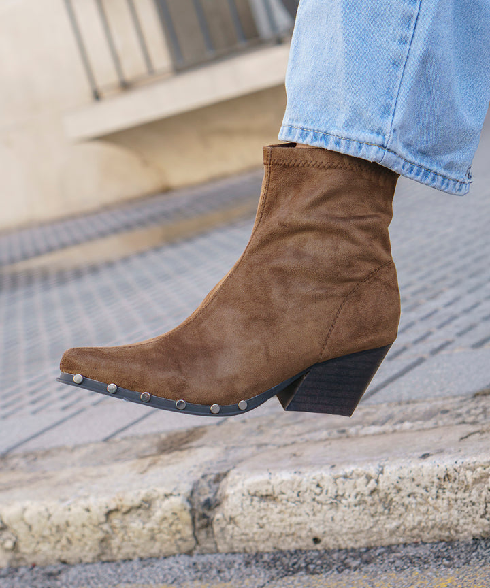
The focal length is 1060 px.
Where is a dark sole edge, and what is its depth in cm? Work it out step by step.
Location: (252, 402)
Edges: (56, 380), (367, 386)
Apparent size = √((367 − 56)² + (386 − 380)²) = 311 px
True size ≈ 24.5 cm
Distance = focal length × true size / apparent size = 1060 × 24.5 / 311 = 83.5 cm
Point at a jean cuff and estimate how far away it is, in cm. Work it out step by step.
Location: (373, 156)
Edges: (281, 127), (469, 187)
Apparent size = √((469 − 281)² + (187 − 127)²) = 197 px
True size ≈ 15.0 cm
Distance = focal length × true size / apparent size = 1060 × 15.0 / 197 = 80.7 cm
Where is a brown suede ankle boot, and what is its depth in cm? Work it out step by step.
Location: (279, 304)
Edges: (151, 405), (396, 179)
Apparent size = √((396 − 151)² + (405 − 179)²) = 333 px
True size ≈ 26.5 cm
Distance = focal length × true size / apparent size = 1060 × 26.5 / 333 = 84.4 cm
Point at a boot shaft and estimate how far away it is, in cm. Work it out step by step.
Location: (324, 211)
Edges: (264, 177), (390, 252)
Apparent size = √((390 − 264)² + (252 − 177)²) = 147 px
True size ≈ 11.6 cm
Distance = focal length × true size / apparent size = 1060 × 11.6 / 147 = 83.6 cm
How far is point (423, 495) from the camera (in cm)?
85.1
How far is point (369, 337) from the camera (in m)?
0.865
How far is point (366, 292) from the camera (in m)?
0.863
